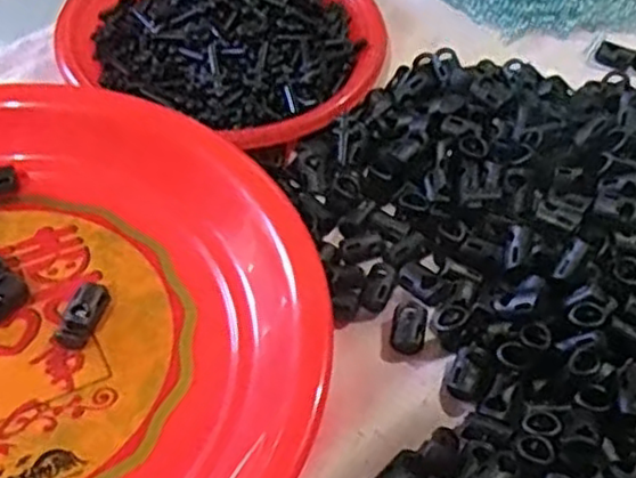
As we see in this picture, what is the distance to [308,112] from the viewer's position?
37.5 cm

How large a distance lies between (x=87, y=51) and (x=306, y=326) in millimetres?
202

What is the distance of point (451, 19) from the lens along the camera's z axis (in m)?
0.450

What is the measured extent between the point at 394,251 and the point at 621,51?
0.203m

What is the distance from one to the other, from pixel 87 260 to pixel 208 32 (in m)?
0.140

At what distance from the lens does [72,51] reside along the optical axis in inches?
15.52

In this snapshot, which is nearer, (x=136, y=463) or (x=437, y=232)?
(x=136, y=463)

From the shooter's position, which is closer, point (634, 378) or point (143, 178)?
point (634, 378)

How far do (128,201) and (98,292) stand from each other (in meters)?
0.056

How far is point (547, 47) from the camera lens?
1.455ft

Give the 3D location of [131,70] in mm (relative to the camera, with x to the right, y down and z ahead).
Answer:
(-94, -85, 396)

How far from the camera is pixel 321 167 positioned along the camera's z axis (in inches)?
14.16

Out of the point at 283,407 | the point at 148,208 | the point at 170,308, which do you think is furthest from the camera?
the point at 148,208

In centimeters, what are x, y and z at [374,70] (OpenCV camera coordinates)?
(2.9, -8.5, 39.4)

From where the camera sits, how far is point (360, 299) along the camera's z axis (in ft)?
1.063

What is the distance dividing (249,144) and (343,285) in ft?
0.288

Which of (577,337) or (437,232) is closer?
(577,337)

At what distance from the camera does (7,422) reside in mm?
282

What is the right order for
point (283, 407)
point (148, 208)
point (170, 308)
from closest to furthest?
point (283, 407)
point (170, 308)
point (148, 208)

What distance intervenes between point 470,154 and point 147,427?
187mm

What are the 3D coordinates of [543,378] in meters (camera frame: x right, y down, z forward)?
(0.089, 0.055, 0.296)

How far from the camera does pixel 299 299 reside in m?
0.303

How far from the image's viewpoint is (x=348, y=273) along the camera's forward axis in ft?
1.064
